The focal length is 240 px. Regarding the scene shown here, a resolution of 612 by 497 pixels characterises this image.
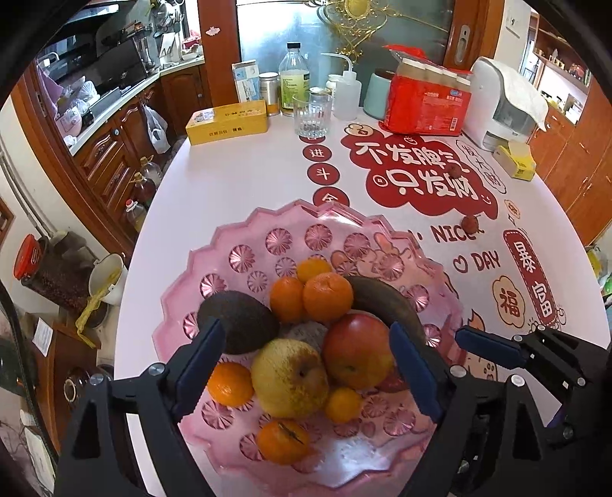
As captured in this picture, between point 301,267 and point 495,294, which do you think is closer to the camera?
point 301,267

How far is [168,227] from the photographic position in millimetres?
323

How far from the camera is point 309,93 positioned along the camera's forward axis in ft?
1.552

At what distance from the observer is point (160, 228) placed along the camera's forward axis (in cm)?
32.2

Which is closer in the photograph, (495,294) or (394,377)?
(394,377)

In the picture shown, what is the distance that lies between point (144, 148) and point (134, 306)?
61.68 inches

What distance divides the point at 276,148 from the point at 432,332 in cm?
41.8

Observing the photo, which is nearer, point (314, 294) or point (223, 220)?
point (314, 294)

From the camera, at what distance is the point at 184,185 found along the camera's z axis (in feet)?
1.227

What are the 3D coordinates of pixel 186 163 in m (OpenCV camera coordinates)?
(-0.244, -0.198, 0.413)

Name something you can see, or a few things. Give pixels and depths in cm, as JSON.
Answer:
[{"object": "table", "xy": [237, 180], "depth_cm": 37.8}]

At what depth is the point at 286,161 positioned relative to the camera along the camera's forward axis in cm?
40.7

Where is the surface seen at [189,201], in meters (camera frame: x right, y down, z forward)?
(-0.192, -0.097, 0.352)

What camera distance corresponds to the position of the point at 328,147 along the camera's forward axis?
0.436m

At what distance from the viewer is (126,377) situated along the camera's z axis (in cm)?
20.2

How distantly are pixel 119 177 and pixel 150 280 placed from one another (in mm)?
1249

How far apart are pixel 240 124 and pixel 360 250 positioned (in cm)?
39.7

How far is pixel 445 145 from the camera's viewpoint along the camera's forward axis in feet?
1.608
